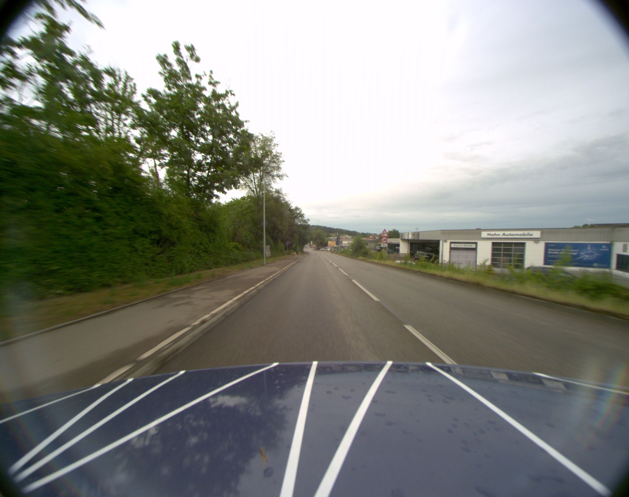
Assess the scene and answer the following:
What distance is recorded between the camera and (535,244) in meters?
25.3

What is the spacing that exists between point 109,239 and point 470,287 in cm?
1210

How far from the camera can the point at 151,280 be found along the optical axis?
877 centimetres

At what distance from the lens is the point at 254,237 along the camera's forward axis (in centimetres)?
2425

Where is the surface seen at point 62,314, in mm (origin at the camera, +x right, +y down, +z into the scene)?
(-5458, 1375, 4767)

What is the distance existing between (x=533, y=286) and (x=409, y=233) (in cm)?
3988

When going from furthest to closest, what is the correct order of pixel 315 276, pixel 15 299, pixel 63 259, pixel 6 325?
pixel 315 276 → pixel 63 259 → pixel 15 299 → pixel 6 325

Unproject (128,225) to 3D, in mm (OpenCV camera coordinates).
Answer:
(-6469, -896, 7629)

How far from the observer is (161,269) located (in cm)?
935

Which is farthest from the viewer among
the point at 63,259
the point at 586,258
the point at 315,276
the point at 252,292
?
the point at 586,258

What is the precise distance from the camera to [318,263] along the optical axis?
2398 centimetres

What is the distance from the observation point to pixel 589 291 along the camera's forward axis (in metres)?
5.64

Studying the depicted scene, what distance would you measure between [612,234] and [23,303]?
131ft

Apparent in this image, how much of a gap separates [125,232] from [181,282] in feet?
7.96

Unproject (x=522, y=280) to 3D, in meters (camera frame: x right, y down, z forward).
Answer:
(6.78, 0.98, 7.25)

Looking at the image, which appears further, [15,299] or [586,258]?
[586,258]

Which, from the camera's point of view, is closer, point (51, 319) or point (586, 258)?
point (51, 319)

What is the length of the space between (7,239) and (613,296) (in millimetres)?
13427

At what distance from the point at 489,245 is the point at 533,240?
398cm

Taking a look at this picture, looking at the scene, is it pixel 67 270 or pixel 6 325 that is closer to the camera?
pixel 6 325

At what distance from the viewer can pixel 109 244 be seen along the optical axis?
682 centimetres

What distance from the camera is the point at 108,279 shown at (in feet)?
22.4

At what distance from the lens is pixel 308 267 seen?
19.4 meters
